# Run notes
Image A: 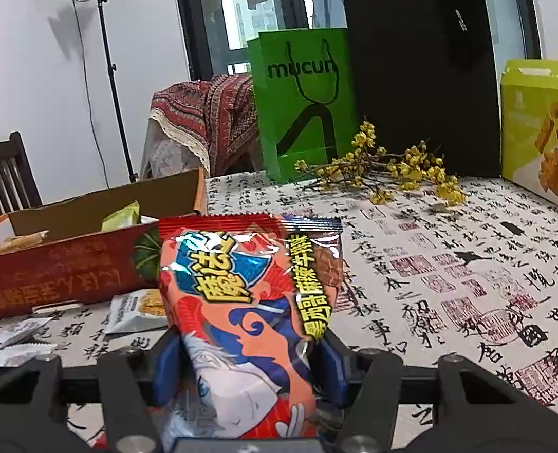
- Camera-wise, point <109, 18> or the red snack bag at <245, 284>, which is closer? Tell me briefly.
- The closer one is the red snack bag at <245, 284>.
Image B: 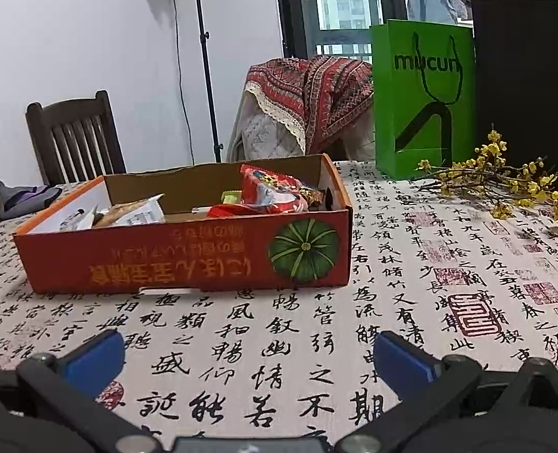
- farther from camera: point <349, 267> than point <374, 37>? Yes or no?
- No
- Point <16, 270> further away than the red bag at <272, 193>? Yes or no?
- Yes
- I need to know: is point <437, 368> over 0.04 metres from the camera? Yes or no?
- Yes
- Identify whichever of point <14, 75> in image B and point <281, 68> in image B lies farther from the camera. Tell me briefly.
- Looks like point <281, 68> in image B.
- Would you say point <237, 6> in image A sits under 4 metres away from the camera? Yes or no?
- Yes
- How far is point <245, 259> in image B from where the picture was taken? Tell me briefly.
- 0.316 metres.
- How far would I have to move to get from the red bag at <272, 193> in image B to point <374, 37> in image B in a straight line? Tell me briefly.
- I get 0.427 metres.
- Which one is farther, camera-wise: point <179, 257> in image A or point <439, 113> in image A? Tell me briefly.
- It's point <439, 113> in image A.
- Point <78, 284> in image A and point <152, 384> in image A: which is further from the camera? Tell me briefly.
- The farther one is point <78, 284> in image A.
